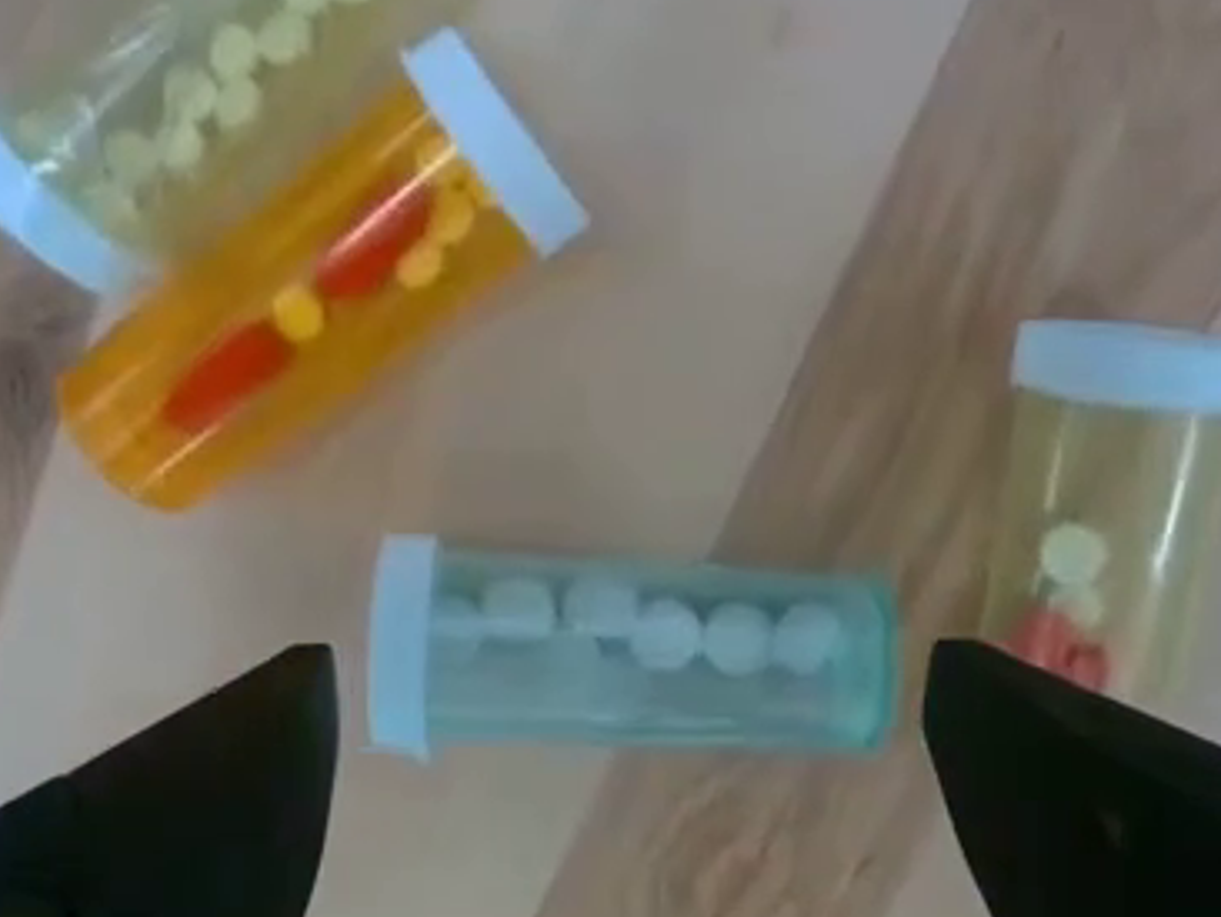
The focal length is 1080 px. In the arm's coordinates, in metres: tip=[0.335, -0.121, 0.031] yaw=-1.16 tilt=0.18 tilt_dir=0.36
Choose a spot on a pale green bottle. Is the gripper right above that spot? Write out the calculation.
Pale green bottle: at (632, 651)
Going straight down, the gripper lands at: (627, 627)
Offset right in the image ≈ 0.001 m
Offset up in the image ≈ -0.004 m
Image right, in the arm's axes = (cos(yaw), sin(yaw)) = (cos(-1.16), sin(-1.16)) = (0.399, -0.917)
Image up, in the arm's axes = (-sin(yaw), cos(yaw)) = (0.917, 0.399)
Move = offset right * image right + offset up * image up = 0.001 * (0.399, -0.917) + (-0.004) * (0.917, 0.399) = (-0.003, -0.003) m
Goal = tip + move = (0.335, -0.121) + (-0.003, -0.003) = (0.332, -0.124) m
Length of the move = sqrt((-0.003)^2 + (-0.003)^2) = 0.004 m
Lined up (within 0.02 m)? 0.004 < 0.02, so yes
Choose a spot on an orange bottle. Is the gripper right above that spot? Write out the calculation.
Orange bottle: at (318, 288)
Going straight down, the gripper lands at: (627, 627)
Offset right in the image ≈ -0.037 m
Offset up in the image ≈ 0.041 m
Image right, in the arm's axes = (cos(yaw), sin(yaw)) = (cos(-1.16), sin(-1.16)) = (0.399, -0.917)
Image up, in the arm's axes = (-sin(yaw), cos(yaw)) = (0.917, 0.399)
Move = offset right * image right + offset up * image up = -0.037 * (0.399, -0.917) + 0.041 * (0.917, 0.399) = (0.023, 0.050) m
Goal = tip + move = (0.335, -0.121) + (0.023, 0.050) = (0.358, -0.071) m
Length of the move = sqrt(0.023^2 + 0.050^2) = 0.055 m
Lined up (within 0.02 m)? 0.055 >= 0.02, so no
